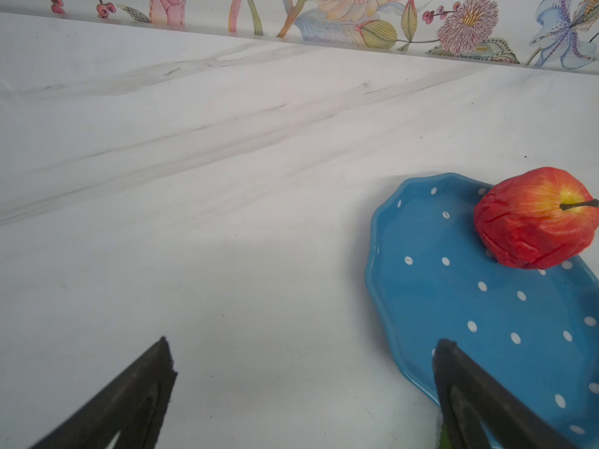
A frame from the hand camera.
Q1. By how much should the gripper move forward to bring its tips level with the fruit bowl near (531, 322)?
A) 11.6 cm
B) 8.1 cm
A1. B

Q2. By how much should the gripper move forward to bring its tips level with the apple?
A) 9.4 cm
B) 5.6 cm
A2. A

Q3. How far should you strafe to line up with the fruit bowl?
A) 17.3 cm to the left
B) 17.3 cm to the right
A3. B

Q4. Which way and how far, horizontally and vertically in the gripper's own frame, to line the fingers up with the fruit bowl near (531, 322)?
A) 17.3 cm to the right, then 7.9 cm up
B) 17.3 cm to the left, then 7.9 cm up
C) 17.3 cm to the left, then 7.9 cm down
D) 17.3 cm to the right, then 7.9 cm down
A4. D

